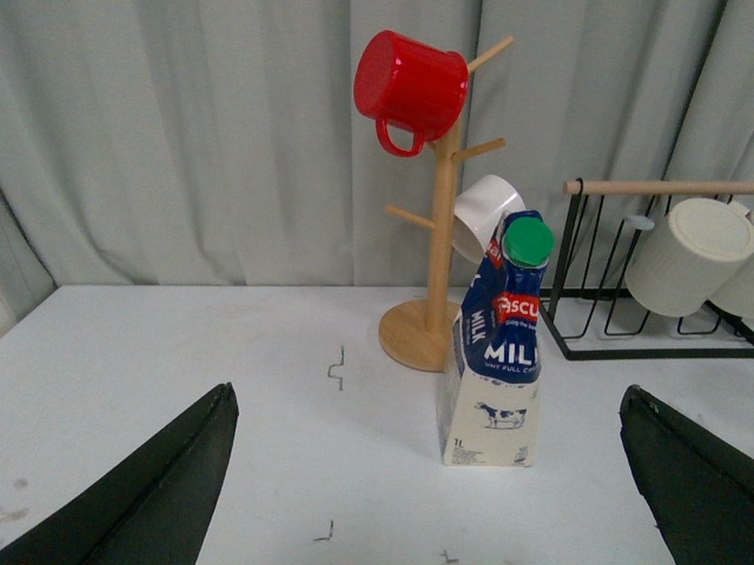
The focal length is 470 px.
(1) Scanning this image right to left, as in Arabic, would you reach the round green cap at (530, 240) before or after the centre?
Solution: Before
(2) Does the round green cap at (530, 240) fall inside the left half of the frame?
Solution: No
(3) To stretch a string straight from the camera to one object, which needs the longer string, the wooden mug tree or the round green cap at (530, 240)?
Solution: The wooden mug tree
